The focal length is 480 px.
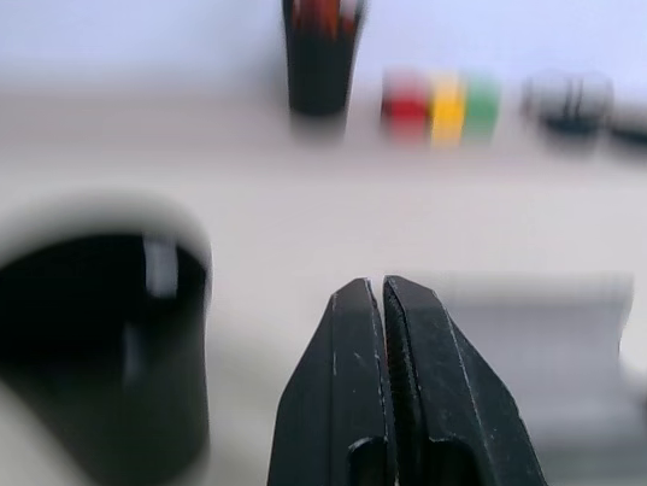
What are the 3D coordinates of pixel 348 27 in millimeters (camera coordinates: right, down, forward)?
(25, -214, 474)

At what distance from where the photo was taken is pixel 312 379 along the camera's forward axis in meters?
0.067

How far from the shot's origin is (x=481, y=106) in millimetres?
536

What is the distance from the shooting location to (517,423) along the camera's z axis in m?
0.061

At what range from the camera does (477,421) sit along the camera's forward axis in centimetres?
6.0

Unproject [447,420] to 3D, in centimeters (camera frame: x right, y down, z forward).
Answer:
(1.6, 2.3, 6.0)

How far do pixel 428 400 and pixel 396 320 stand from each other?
0.018 meters

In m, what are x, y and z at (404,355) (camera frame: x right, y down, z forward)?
(0.012, 0.017, 0.070)

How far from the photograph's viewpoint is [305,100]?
51.3 cm

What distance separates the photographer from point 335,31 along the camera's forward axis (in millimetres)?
468

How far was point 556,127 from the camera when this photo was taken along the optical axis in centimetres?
54.9

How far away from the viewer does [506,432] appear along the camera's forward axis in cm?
6.0

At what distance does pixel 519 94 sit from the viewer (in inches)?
25.40
